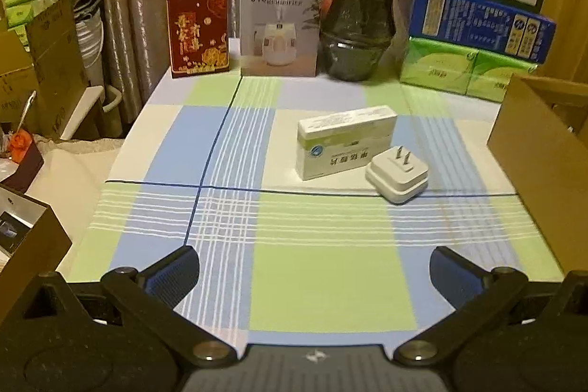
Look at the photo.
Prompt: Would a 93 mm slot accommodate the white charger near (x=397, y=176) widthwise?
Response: Yep.

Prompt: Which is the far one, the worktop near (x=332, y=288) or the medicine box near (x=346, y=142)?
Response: The medicine box.

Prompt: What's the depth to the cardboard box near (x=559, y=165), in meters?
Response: 0.332 m.

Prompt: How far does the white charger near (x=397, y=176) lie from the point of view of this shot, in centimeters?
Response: 38.8 cm.

